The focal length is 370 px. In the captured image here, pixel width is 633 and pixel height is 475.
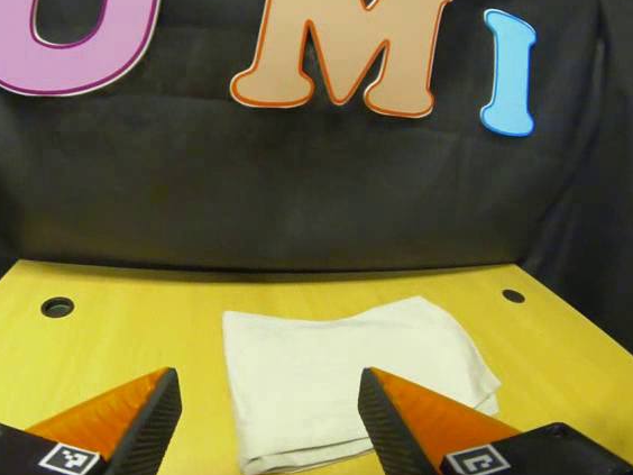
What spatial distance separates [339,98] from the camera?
1.422 ft

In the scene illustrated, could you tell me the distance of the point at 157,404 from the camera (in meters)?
0.115

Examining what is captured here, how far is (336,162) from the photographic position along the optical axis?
492 millimetres

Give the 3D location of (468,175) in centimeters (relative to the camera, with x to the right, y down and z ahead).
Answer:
(26.3, -11.6, 57.0)

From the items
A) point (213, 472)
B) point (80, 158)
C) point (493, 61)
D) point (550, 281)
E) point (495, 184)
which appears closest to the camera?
point (213, 472)

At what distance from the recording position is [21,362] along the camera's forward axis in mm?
315

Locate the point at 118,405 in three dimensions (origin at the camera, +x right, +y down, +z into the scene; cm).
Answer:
(-7.1, 7.3, 10.5)

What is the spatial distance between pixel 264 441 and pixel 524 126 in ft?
2.205

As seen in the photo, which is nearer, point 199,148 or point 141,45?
point 141,45

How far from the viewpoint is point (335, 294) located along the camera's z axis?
1.961 feet

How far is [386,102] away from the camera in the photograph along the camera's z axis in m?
0.456

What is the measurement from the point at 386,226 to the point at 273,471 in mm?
444

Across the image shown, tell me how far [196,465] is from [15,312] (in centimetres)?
37.8

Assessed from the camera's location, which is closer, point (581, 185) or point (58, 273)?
point (58, 273)

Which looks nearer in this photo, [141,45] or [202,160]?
[141,45]

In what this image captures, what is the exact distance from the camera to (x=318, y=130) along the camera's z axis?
0.455m

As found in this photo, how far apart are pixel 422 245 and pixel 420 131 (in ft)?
0.786

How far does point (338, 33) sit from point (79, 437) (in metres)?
0.481

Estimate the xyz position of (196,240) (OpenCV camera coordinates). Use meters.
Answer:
(-0.181, 0.007, 0.524)

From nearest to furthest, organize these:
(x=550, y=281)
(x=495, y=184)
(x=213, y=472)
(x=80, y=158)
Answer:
(x=213, y=472)
(x=80, y=158)
(x=495, y=184)
(x=550, y=281)

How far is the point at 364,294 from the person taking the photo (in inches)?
23.92

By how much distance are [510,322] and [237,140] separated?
0.574 meters

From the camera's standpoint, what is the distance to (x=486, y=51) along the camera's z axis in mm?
455
